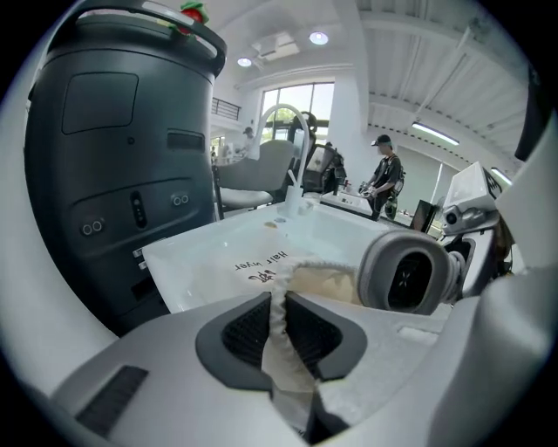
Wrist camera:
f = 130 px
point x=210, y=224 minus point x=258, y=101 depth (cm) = -443
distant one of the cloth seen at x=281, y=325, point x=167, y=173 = point x=167, y=173
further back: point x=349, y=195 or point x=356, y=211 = point x=349, y=195
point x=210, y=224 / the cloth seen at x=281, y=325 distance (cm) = 27
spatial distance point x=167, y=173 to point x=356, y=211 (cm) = 111
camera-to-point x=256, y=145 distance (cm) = 29
